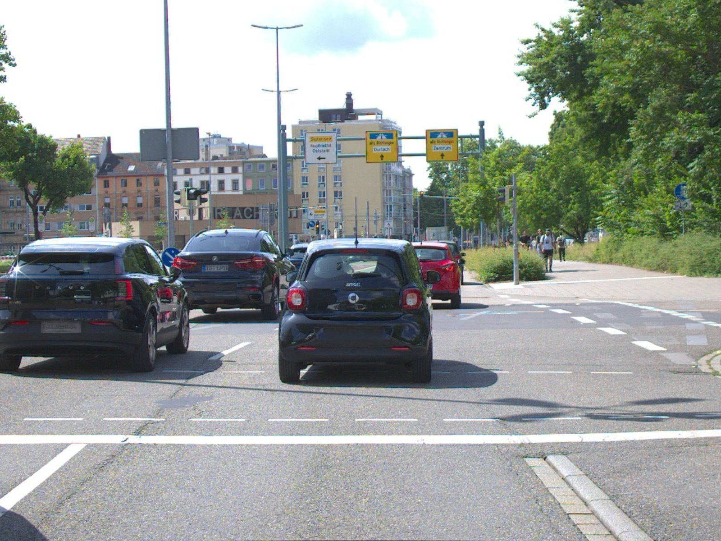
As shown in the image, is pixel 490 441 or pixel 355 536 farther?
pixel 490 441

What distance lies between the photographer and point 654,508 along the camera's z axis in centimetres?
866

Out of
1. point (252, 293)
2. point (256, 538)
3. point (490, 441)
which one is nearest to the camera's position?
point (256, 538)

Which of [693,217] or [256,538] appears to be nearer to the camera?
[256,538]

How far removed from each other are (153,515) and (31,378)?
8593mm

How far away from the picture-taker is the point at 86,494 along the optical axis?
30.3 ft

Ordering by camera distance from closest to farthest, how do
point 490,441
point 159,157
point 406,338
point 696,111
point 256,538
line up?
point 256,538
point 490,441
point 406,338
point 159,157
point 696,111

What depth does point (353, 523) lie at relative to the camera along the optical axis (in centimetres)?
847

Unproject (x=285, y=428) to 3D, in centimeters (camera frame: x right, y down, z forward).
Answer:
(-63, 130, 1285)

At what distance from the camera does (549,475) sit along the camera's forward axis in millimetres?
10384

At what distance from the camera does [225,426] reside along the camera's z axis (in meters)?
12.7

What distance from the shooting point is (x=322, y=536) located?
26.6ft

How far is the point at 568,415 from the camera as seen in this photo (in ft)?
44.5

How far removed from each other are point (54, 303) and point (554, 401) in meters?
5.65

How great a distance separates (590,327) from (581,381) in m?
8.75

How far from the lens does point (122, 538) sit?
7993 millimetres

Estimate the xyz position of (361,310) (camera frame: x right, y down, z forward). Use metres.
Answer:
(0.01, 0.41, 15.89)

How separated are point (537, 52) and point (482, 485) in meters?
64.1

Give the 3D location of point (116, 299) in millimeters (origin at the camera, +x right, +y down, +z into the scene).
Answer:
(-2650, 310, 16749)

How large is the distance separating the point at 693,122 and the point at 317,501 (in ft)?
164

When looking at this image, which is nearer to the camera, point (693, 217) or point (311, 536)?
point (311, 536)

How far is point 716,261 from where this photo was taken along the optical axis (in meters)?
47.7

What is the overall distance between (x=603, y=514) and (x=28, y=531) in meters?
3.22
